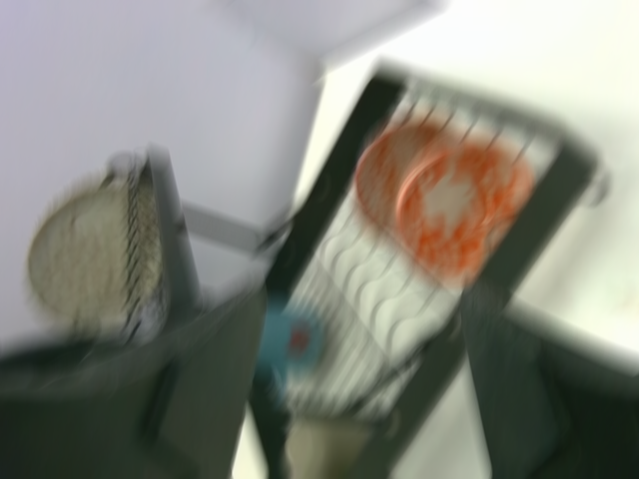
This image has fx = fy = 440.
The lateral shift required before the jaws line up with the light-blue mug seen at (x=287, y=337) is 8.5 centimetres to the left.
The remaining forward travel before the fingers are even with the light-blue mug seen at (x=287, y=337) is 13.8 centimetres.
